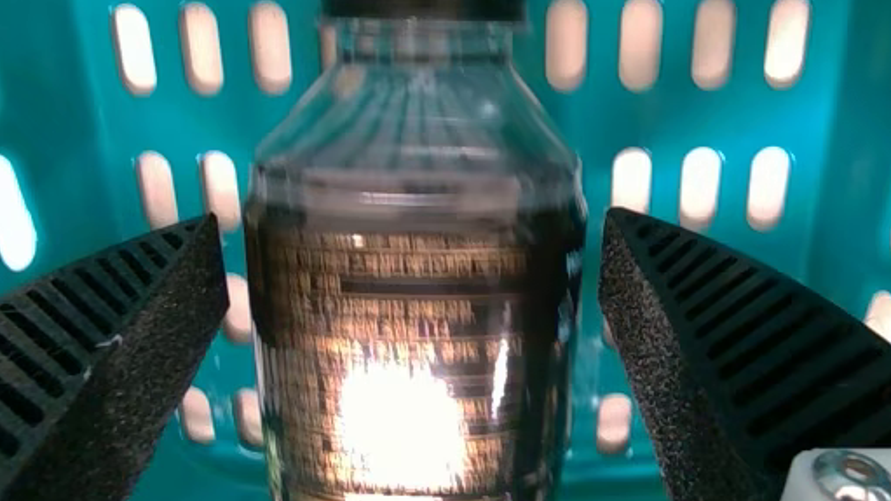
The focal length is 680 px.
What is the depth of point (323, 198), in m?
0.115
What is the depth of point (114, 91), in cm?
17.9
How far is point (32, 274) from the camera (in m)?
0.165
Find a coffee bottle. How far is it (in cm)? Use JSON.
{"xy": [405, 332], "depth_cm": 11.6}
